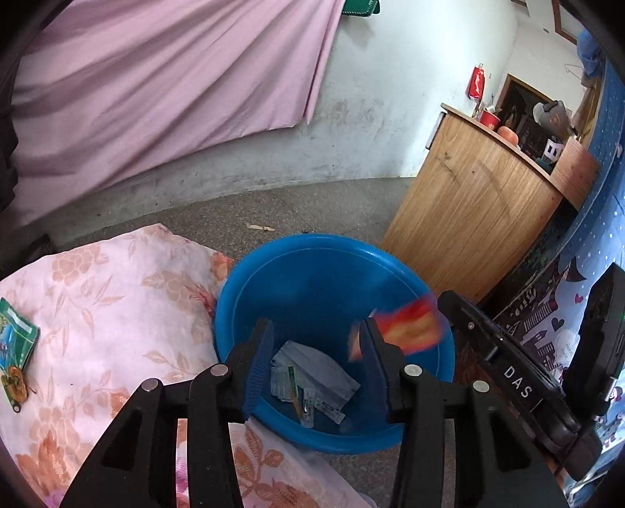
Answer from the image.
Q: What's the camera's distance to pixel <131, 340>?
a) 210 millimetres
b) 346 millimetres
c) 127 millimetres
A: c) 127 millimetres
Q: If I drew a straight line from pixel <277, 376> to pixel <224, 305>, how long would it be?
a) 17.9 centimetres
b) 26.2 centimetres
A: b) 26.2 centimetres
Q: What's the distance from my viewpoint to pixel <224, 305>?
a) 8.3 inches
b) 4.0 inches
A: a) 8.3 inches
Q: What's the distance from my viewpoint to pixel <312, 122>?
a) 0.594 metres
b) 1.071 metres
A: b) 1.071 metres
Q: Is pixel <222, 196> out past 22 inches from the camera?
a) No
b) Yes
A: b) Yes
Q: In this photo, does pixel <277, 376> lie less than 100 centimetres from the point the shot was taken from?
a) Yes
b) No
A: a) Yes
